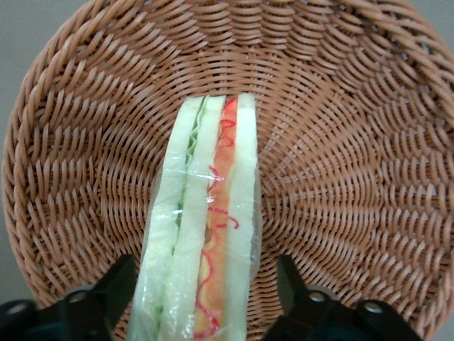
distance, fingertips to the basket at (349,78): 148 millimetres
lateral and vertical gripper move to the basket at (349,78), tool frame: right 91 millimetres, then up 111 millimetres
